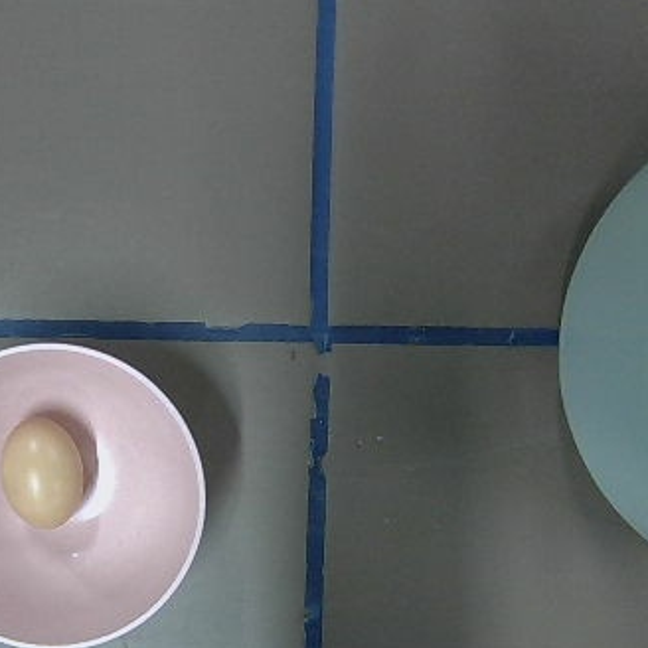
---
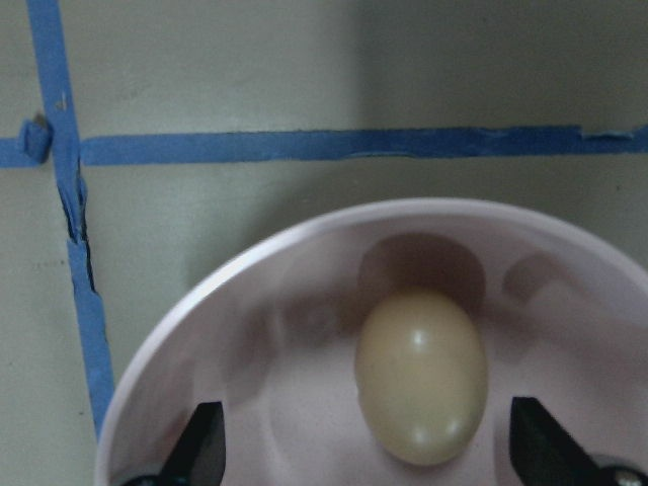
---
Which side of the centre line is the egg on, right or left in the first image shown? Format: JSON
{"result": "left"}

